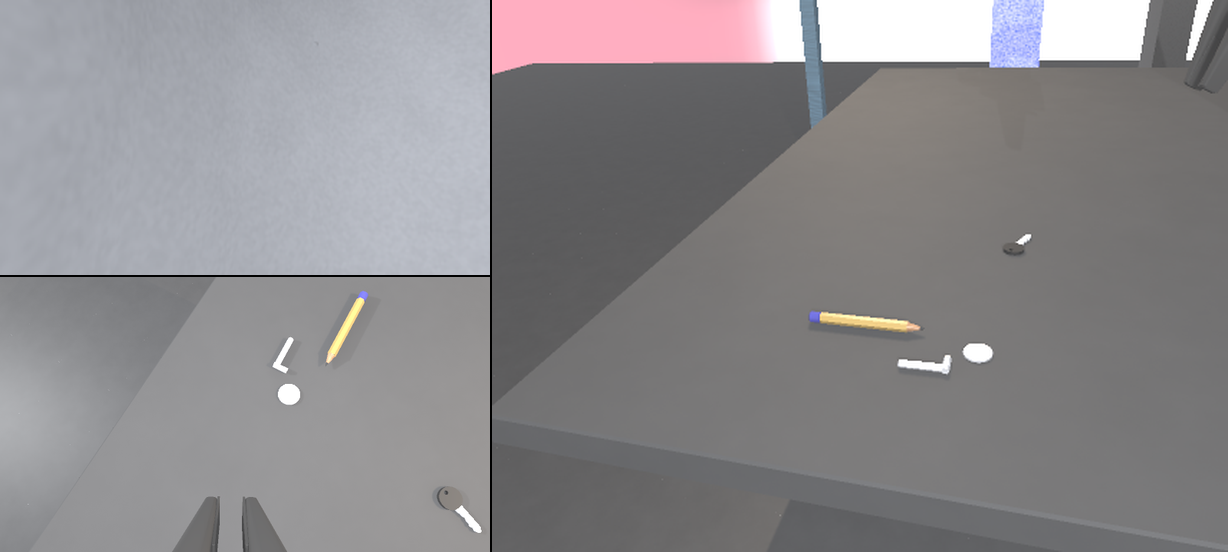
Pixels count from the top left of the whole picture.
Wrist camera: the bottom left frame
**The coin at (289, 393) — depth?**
roughly 32.8cm

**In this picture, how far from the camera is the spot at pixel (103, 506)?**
roughly 30.4cm

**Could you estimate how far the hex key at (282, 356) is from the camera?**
roughly 33.5cm

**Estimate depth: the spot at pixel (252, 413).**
roughly 32.5cm

